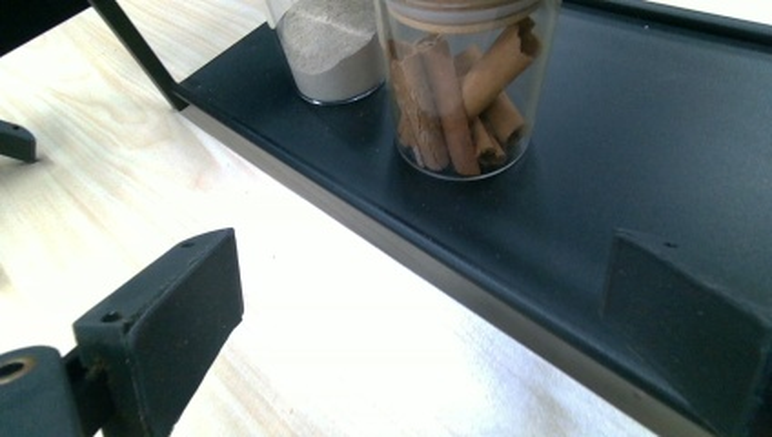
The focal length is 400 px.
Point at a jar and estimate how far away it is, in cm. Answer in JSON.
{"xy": [465, 48], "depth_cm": 12.7}
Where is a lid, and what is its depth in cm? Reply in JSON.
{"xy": [452, 20], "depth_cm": 11.8}
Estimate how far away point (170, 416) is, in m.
0.07
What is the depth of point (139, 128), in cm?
25.4
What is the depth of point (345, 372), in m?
0.15
